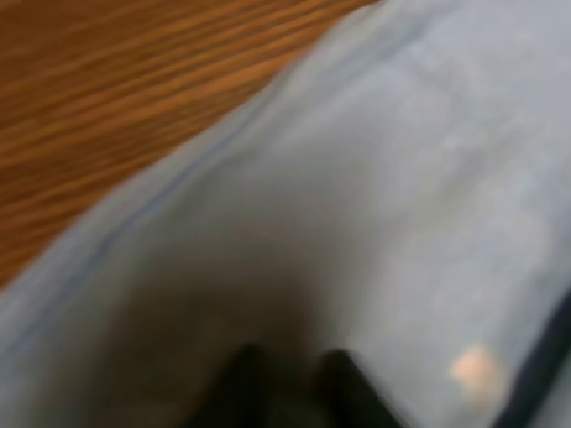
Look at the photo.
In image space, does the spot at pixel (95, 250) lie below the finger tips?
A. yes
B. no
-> B
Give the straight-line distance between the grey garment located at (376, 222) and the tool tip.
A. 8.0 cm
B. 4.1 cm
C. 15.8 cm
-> B
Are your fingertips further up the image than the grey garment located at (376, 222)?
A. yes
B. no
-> B
